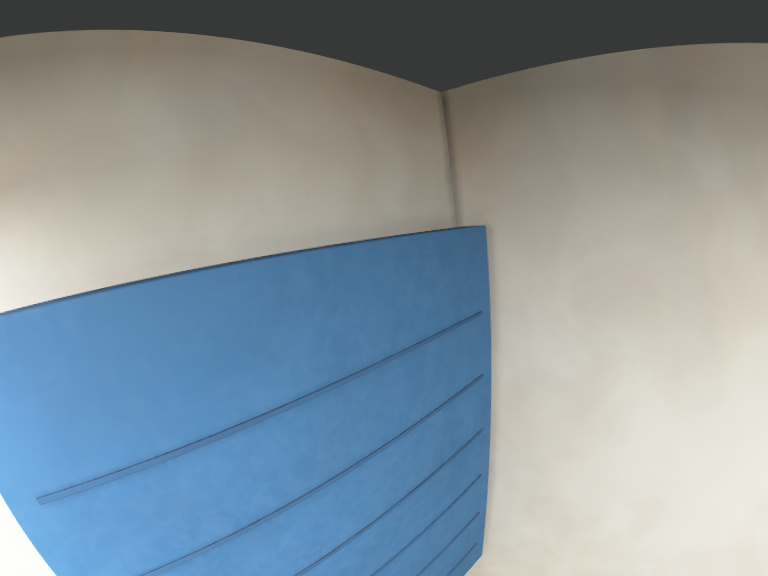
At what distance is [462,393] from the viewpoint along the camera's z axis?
1086 millimetres

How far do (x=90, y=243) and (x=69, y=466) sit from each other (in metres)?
0.370

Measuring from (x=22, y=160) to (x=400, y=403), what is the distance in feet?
3.159

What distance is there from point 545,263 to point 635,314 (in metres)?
0.328

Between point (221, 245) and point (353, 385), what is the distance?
1.310 feet

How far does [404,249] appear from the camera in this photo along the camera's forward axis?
84.8 centimetres

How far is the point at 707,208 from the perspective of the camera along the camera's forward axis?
0.682 m

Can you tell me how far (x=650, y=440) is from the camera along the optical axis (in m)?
0.882

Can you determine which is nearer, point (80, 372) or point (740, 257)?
point (80, 372)

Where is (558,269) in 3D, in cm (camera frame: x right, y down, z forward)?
(54.1, -5.7, 104.0)

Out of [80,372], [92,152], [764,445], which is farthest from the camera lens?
[764,445]

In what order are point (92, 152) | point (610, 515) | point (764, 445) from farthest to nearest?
point (610, 515)
point (764, 445)
point (92, 152)

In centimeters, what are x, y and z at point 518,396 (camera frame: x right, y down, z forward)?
(48.8, 39.3, 122.0)

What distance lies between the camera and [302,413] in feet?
2.169

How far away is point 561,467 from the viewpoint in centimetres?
112.9

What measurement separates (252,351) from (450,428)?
713 millimetres

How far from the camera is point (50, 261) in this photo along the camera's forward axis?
1.417 feet

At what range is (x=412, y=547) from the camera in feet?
3.170

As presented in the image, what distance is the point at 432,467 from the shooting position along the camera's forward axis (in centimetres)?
99.9

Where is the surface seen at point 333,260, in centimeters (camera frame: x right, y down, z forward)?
(-9.8, -5.3, 69.9)

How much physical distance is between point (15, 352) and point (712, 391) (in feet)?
5.021
